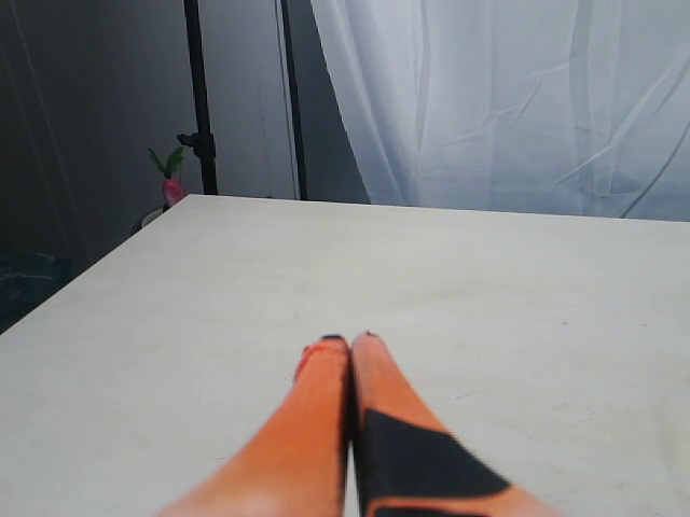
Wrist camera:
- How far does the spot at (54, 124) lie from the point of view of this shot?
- 134.1 cm
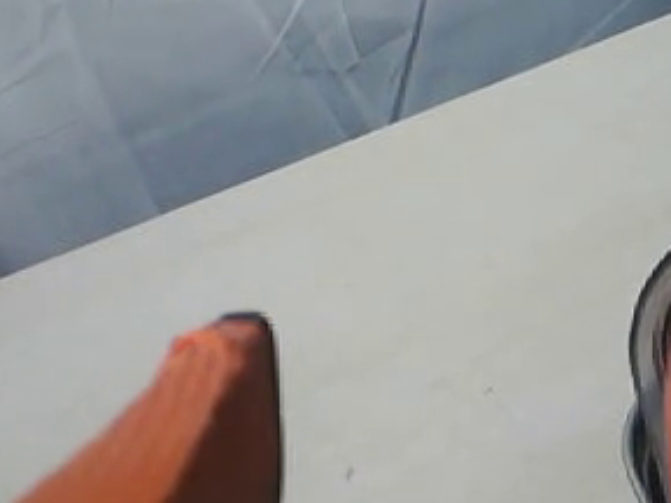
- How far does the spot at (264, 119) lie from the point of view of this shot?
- 75.7 cm
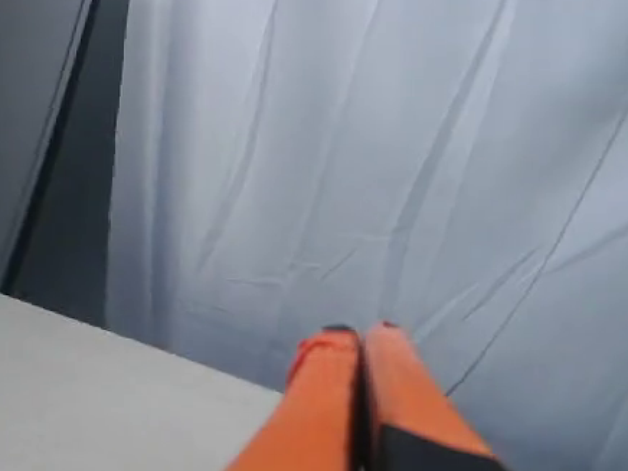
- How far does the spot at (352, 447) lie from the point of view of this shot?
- 9.1 cm
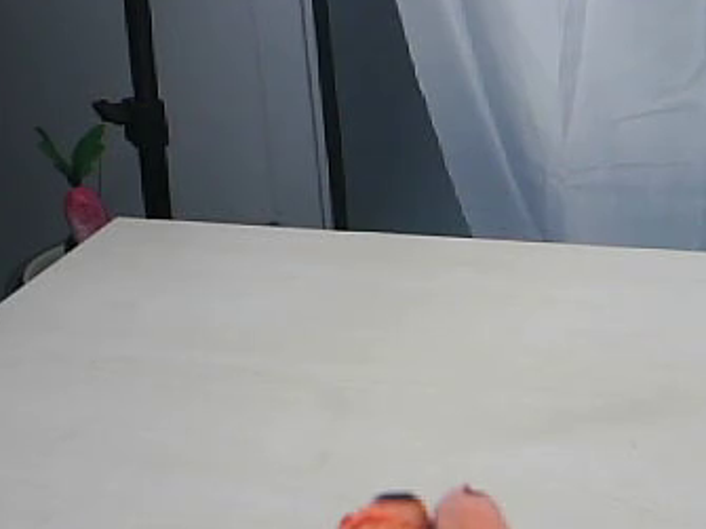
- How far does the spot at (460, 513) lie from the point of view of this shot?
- 11.0 cm
